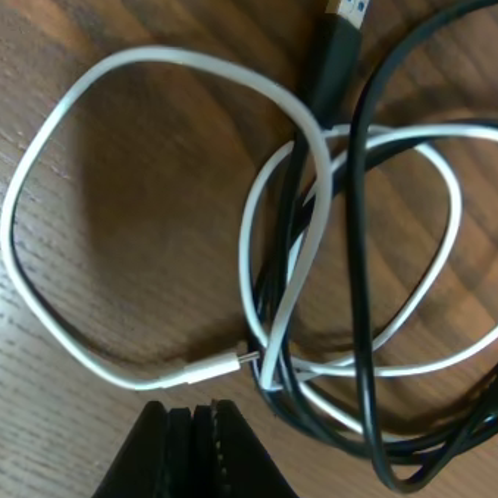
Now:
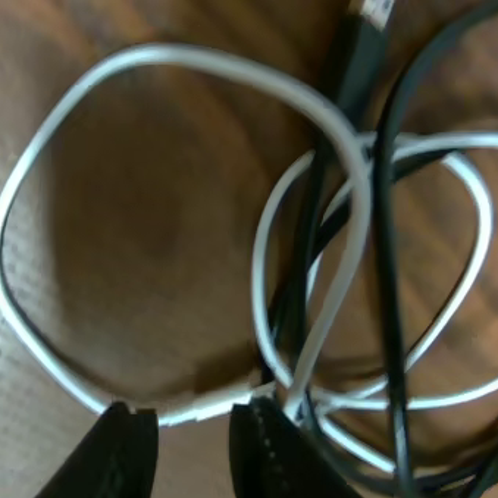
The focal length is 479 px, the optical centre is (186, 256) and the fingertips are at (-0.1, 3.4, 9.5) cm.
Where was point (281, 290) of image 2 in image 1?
[266, 268]
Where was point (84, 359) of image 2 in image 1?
[87, 327]
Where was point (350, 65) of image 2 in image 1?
[326, 61]
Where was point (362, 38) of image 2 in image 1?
[337, 37]
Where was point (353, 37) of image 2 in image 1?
[329, 35]
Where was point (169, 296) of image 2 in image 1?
[164, 271]
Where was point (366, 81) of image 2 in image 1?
[343, 76]
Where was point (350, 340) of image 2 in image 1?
[333, 313]
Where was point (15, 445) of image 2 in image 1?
[25, 404]
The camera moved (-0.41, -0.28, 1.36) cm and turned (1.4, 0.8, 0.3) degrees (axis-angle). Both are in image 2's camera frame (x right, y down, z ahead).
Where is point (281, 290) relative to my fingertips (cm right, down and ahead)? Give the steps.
In image 1: (266, 268)
Lens distortion: small
With the camera's turn undone = (266, 268) rotated by (-1.4, -0.8, -0.3) degrees = (259, 279)
Shift in x = 259 - 281 = -22 px
Pixels from centre = 259 - 186 = 73 px
Depth = (focal length * move right - pixels from centre * move ahead) / shift = (479 * (-0.41) - 73 * 1.36) / (-22) = (-196.39 - 99.28) / (-22) = -295.67 / (-22) = 13.4 cm
Right of the camera = (x - centre x) * depth / focal length = (281 - 186) * 13.4 / 479 = 2.7 cm
Down from the camera = (y - centre y) * depth / focal length = (290 - 256) * 13.4 / 479 = 1.0 cm
From the fingertips = (right, down, depth) - fingertips = (2.7, 1.0, 13.4) - (-0.1, 3.4, 9.5) = (2.8, -2.4, 3.9) cm
Between the fingers? no
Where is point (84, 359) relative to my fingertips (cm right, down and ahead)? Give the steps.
In image 1: (87, 327)
Lens distortion: small
With the camera's turn undone = (87, 327) rotated by (-1.4, -0.8, -0.3) degrees = (80, 340)
Shift in y = 340 - 359 = -19 px
Pixels from centre = 340 - 256 = 84 px
Depth = (focal length * move down - pixels from centre * move ahead) / shift = (479 * (-0.28) - 84 * 1.36) / (-19) = (-134.12 - 114.24) / (-19) = -248.36 / (-19) = 13.1 cm
Right of the camera = (x - centre x) * depth / focal length = (84 - 186) * 13.1 / 479 = -2.8 cm
Down from the camera = (y - centre y) * depth / focal length = (359 - 256) * 13.1 / 479 = 2.8 cm
From the fingertips = (right, down, depth) - fingertips = (-2.8, 2.8, 13.1) - (-0.1, 3.4, 9.5) = (-2.7, -0.6, 3.6) cm
Between the fingers? no
